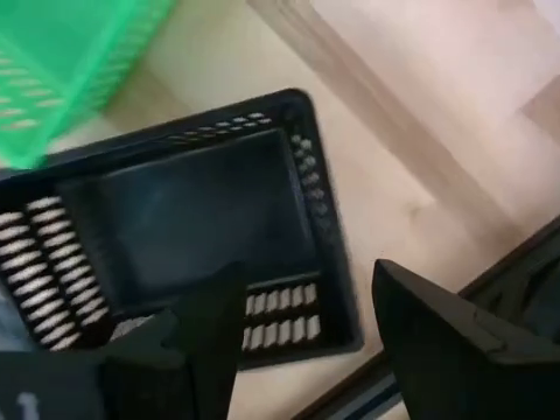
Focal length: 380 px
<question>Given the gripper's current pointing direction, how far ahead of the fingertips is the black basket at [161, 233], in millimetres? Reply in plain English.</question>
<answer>Around 122mm to go.</answer>
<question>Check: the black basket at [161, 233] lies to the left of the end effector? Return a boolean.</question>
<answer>True</answer>
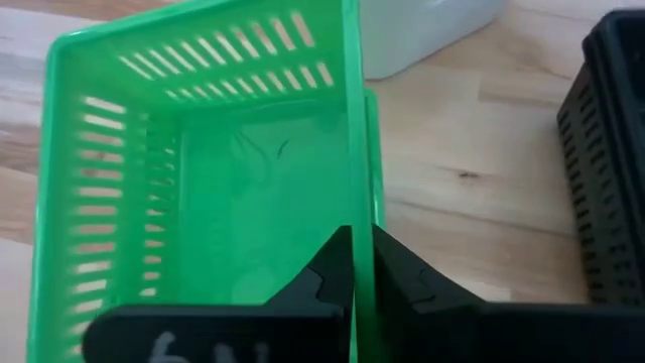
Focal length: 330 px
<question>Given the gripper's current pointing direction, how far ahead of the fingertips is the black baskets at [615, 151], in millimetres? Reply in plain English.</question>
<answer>Around 44mm to go.</answer>
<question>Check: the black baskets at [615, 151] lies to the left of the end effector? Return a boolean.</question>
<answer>False</answer>
